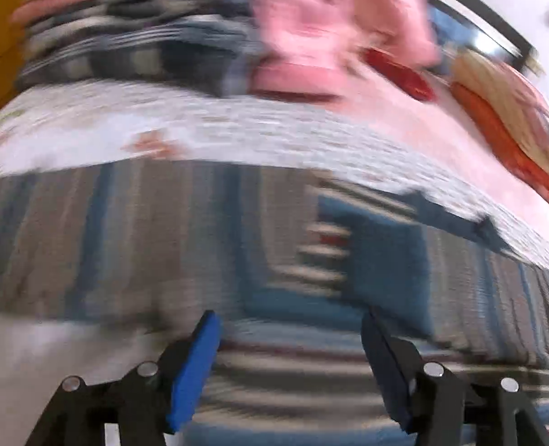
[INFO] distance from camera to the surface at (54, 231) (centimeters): 17.2
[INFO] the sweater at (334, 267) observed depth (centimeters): 21.2
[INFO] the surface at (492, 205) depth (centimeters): 38.9
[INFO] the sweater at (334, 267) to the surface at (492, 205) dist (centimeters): 39.5
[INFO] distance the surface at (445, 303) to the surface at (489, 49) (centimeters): 170.6
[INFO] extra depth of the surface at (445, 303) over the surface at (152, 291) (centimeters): 4.8
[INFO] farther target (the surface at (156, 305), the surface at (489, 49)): surface at (489, 49)
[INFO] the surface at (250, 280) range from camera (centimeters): 18.4
